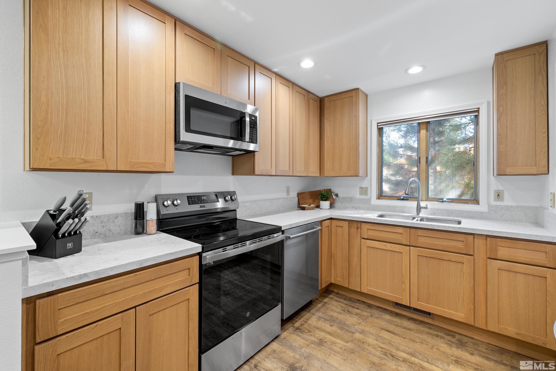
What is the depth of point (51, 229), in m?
1.207
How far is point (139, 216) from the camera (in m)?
1.658
